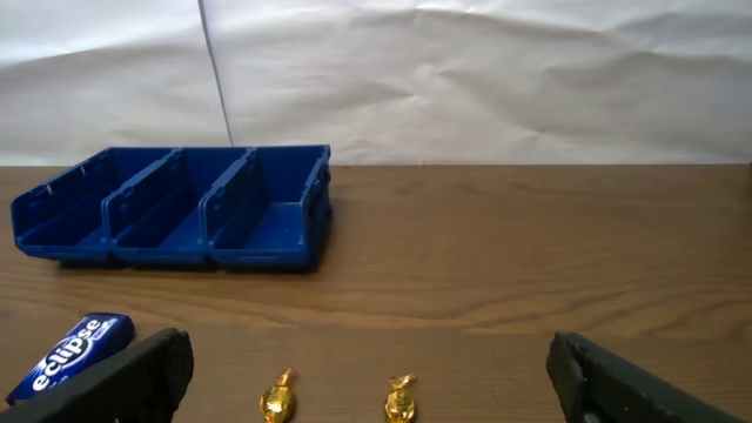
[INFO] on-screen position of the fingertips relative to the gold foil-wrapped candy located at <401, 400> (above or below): Above
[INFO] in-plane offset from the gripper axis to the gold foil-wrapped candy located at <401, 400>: Right by 0.6 inches / down by 6.4 inches
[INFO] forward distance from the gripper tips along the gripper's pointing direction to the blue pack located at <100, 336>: 5.4 inches
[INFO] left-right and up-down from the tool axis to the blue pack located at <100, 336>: Left by 8.4 inches / down by 5.8 inches
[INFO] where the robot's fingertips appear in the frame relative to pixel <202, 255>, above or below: Below
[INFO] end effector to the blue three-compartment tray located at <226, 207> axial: 10.7 inches
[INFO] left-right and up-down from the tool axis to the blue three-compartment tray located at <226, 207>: Left by 6.1 inches / down by 4.1 inches
